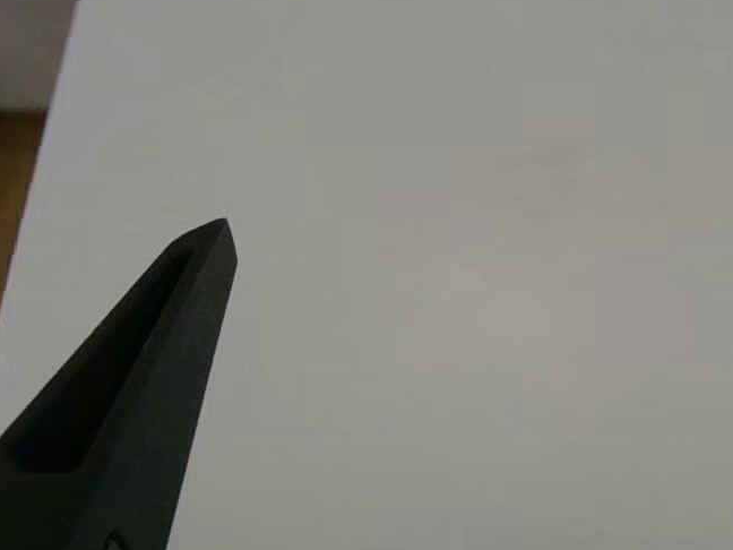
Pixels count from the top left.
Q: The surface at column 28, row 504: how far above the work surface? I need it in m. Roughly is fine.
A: 0.25 meters.
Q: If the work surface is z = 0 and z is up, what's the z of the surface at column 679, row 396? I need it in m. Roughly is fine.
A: 0.00 meters.
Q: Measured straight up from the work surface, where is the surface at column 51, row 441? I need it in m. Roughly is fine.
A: 0.24 meters.
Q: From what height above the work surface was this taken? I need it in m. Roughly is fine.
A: 0.32 meters.
